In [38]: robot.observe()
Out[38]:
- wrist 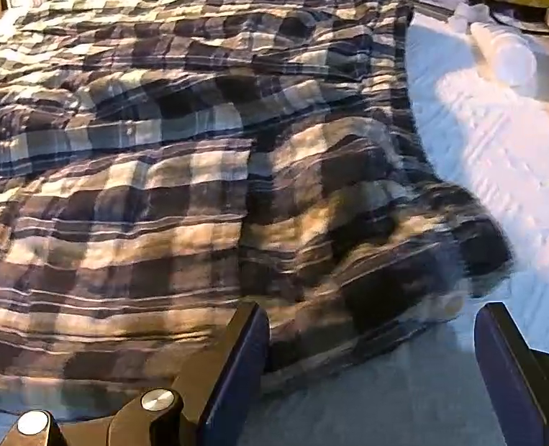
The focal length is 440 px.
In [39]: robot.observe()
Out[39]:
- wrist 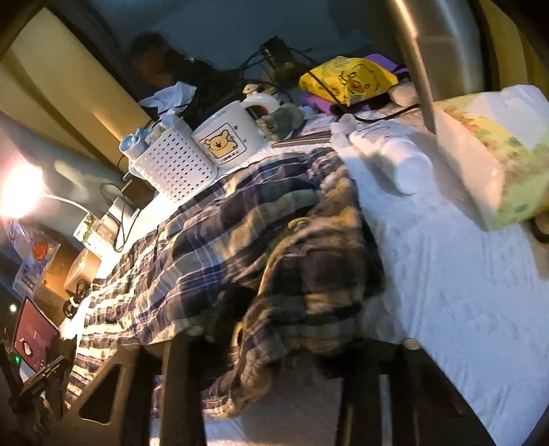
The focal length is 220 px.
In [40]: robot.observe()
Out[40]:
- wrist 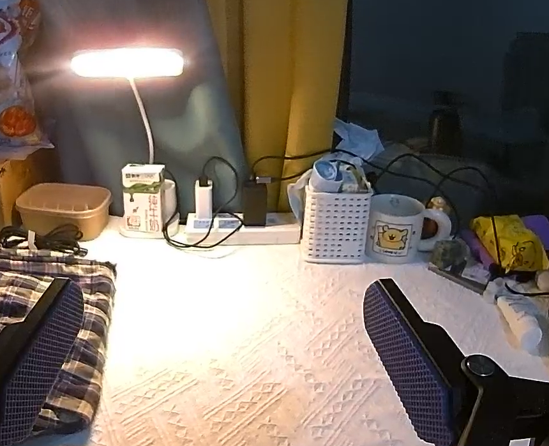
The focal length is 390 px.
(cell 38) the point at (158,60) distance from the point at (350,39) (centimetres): 13.0
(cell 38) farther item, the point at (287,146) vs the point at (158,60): point at (158,60)
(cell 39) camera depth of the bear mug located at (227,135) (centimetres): 29.1
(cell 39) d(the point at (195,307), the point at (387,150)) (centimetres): 16.3
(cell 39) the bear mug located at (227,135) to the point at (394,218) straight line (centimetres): 25.2
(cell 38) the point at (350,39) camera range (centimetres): 27.7
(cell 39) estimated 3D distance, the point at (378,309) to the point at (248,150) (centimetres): 28.1
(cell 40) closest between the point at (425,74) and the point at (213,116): point at (213,116)
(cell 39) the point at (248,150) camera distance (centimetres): 31.4
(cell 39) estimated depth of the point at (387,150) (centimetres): 13.0
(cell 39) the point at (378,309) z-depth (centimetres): 10.1
